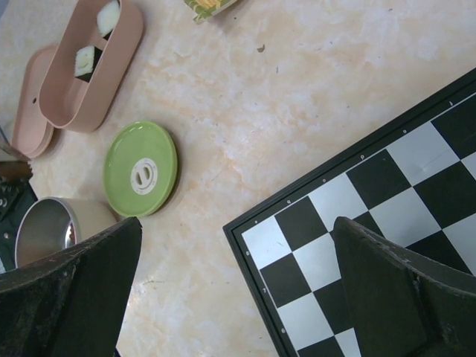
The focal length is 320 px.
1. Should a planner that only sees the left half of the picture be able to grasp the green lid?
yes
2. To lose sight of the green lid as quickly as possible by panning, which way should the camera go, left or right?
right
